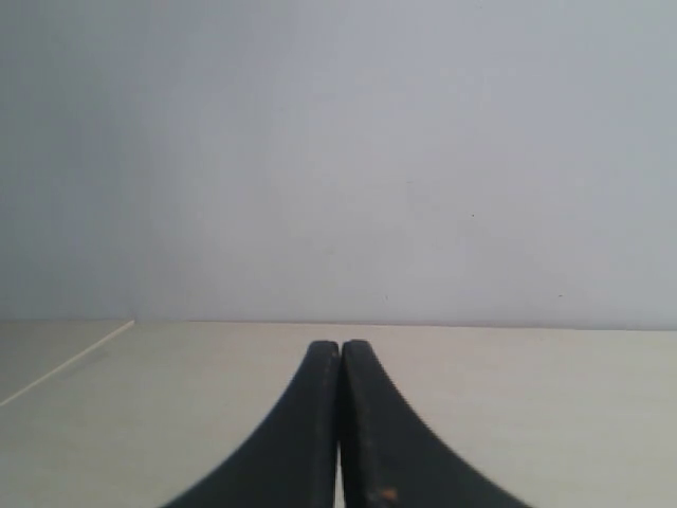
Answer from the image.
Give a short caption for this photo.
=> Dark gripper over an empty beige surface
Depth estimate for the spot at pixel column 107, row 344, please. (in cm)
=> 98.2 cm
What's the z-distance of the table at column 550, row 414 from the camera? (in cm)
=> 53.1 cm
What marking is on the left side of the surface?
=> a pale diagonal line
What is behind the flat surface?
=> a plain, pale grey wall
